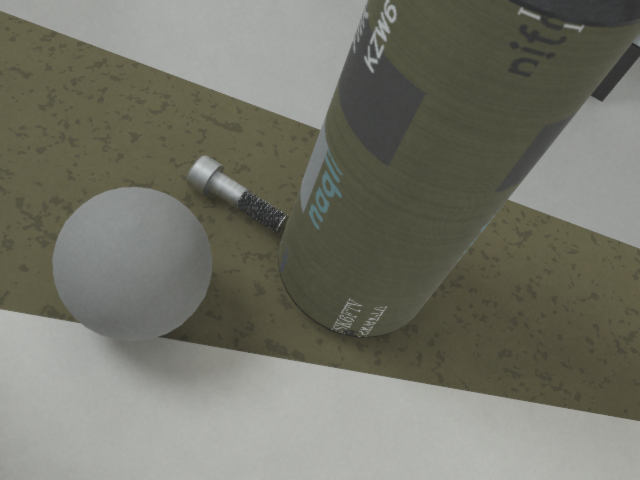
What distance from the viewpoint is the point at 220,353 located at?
0.200 meters

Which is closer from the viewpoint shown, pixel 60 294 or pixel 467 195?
pixel 467 195

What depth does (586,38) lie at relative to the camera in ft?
0.378

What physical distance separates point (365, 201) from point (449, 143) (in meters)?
0.031

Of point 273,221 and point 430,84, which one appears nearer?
point 430,84

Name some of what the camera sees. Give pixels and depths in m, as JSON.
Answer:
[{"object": "bolt", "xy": [233, 193], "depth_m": 0.225}]

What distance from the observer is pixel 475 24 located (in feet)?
0.382

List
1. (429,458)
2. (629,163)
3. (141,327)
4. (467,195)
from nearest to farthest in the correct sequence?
(467,195) → (141,327) → (429,458) → (629,163)

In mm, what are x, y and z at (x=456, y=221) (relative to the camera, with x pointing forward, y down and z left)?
(160, -4, -33)

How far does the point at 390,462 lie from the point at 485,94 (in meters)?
0.116

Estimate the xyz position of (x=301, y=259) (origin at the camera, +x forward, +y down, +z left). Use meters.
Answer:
(0.198, 0.006, 0.006)

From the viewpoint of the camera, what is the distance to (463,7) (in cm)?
11.6

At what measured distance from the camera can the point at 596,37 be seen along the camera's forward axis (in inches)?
4.55

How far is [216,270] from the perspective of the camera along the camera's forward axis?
0.218m

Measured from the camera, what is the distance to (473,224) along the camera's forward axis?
165 mm

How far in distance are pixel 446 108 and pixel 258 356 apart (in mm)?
104

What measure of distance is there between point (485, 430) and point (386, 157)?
105 millimetres

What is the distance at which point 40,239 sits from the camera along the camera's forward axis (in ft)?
0.684
